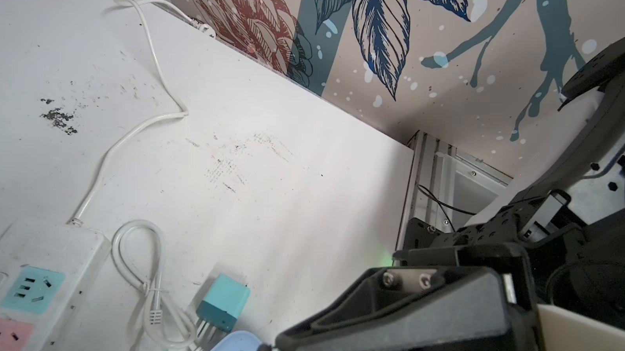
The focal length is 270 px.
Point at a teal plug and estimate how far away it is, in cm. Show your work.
Position in the image: (220, 307)
Edges: (207, 293), (240, 312)
Apparent size = sqrt((240 - 207)^2 + (312 - 293)^2) = 38 px
Actual size ≈ 4.0 cm
Depth = focal length * actual size / apparent size = 270 * 4.0 / 38 = 28.4 cm
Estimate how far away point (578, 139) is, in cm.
24.4
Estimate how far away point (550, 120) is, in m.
0.455
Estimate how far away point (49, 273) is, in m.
0.245
